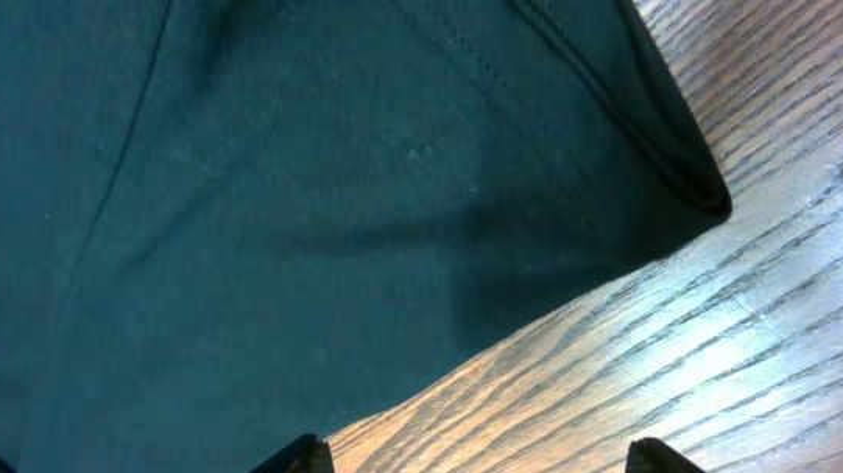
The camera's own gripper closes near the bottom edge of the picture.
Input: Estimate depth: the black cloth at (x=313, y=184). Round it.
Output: About 0.14 m.
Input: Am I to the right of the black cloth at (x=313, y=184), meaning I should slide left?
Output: Yes.
